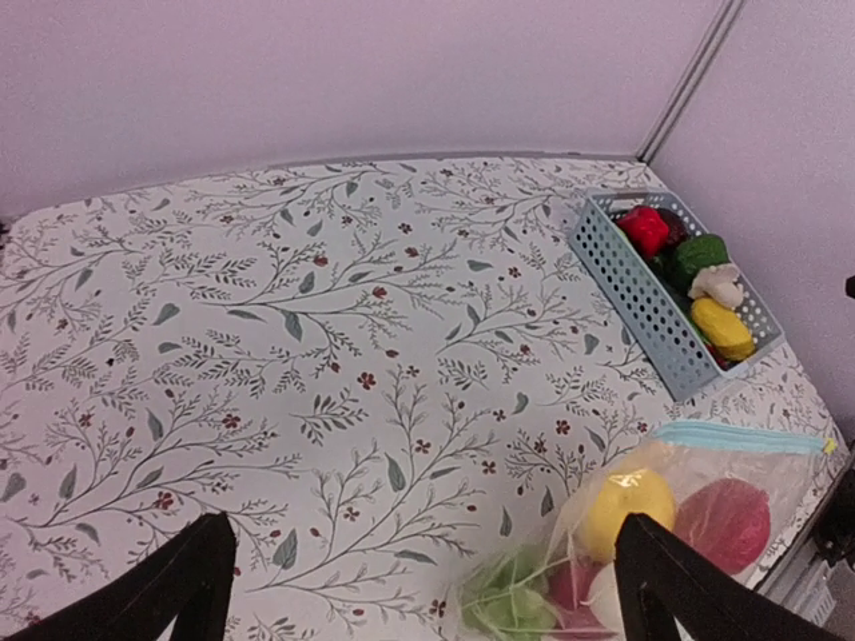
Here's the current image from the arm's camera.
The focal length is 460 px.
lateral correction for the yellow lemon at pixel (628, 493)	right
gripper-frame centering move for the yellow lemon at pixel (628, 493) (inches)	right 5.4 and down 5.4
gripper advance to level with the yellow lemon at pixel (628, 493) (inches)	5.1
